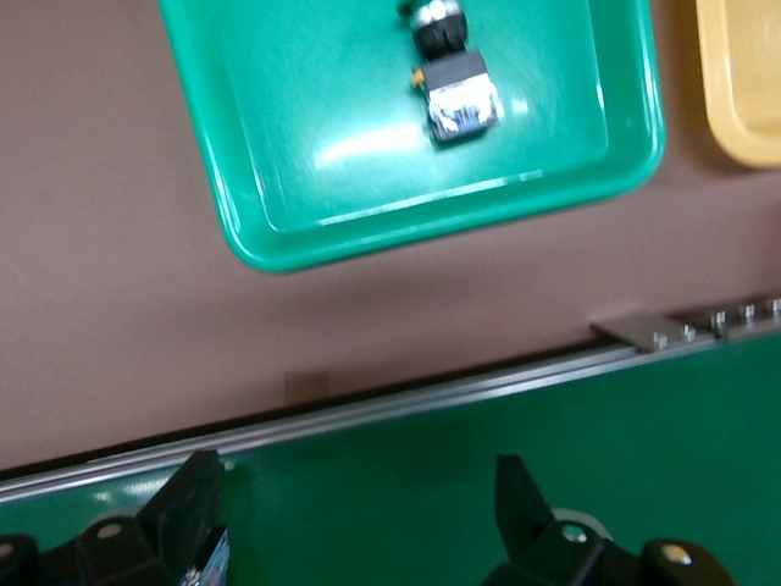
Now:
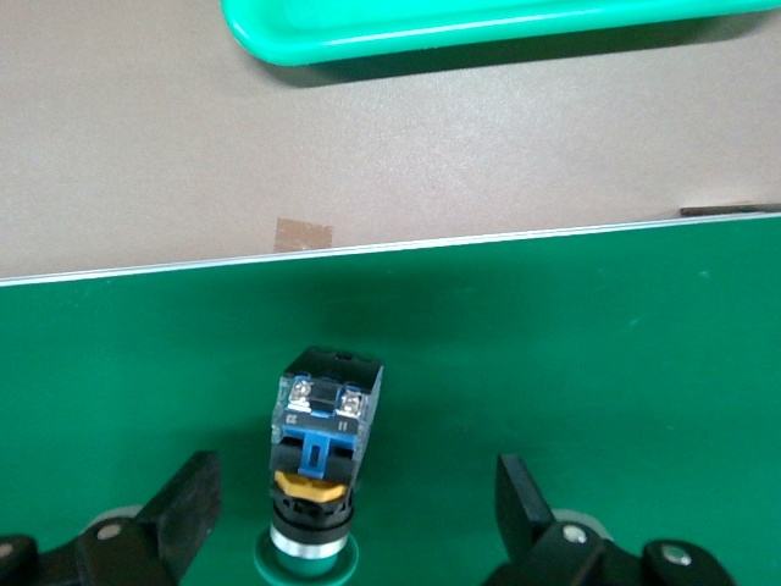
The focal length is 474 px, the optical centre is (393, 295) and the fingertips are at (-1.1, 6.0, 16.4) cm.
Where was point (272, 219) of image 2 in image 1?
[280, 372]
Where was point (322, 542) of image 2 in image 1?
out of view
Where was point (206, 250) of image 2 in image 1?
[229, 403]
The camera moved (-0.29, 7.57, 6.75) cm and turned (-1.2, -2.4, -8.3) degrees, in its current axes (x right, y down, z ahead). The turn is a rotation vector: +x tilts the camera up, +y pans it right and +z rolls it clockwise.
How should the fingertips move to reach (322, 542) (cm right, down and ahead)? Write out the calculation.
Match in image 1: out of view, so can't triangulate
Estimated depth ≈ 14.6 cm
Right of the camera = (x - centre x) × depth / focal length = (322 - 393) × 14.6 / 474 = -2.2 cm
Down from the camera = (y - centre y) × depth / focal length = (542 - 295) × 14.6 / 474 = 7.6 cm
From the fingertips = (right, down, depth) - fingertips = (-2.2, 7.6, 14.6) - (-1.1, 6.0, 16.4) = (-1.1, 1.6, -1.8) cm
Would closing now pinch that exact spot? maybe
